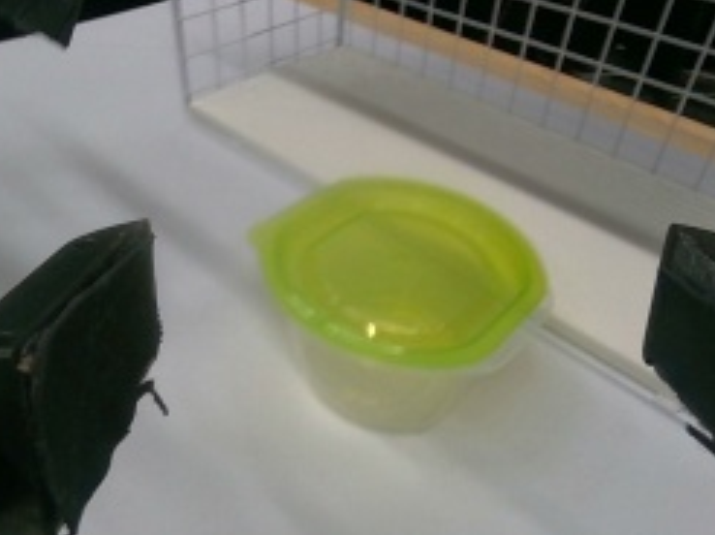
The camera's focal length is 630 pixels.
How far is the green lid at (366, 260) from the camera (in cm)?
23.4
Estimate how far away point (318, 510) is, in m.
0.224
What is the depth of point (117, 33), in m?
0.556
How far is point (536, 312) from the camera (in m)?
0.224
